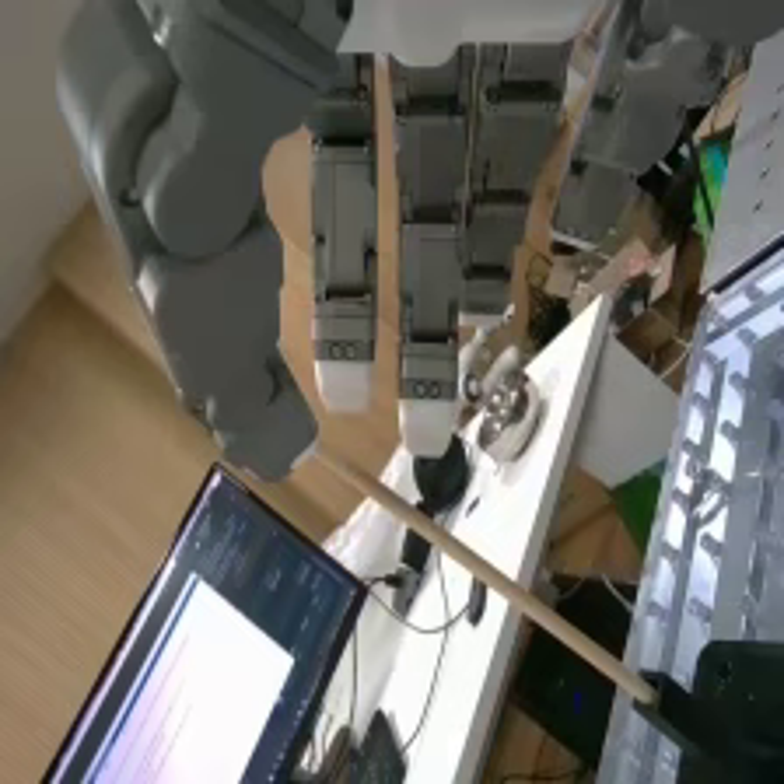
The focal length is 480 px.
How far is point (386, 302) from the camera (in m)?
3.030
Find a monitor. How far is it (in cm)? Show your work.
Position in the image: (225, 666)
Edges: (131, 623), (313, 721)
Size in pixels = sqrt((313 - 131)**2 + (721 - 623)**2) = 207 px
Actual size ~ 32.6 cm
Depth = focal length * actual size / size in pixels = 480 * 32.6 / 207 = 75.6 cm
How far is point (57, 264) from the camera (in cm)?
242.9
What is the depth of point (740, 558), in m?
0.212
